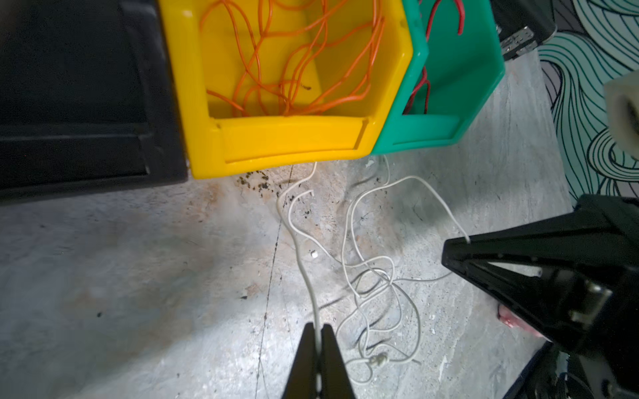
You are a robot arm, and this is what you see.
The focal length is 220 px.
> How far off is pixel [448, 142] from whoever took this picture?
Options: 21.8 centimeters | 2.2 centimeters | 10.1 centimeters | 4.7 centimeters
21.8 centimeters
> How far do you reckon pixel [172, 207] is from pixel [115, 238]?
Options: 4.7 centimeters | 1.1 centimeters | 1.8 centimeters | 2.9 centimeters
2.9 centimeters
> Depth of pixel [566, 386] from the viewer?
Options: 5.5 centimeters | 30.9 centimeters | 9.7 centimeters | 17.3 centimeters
30.9 centimeters
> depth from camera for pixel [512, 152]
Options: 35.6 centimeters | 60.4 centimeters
35.6 centimeters
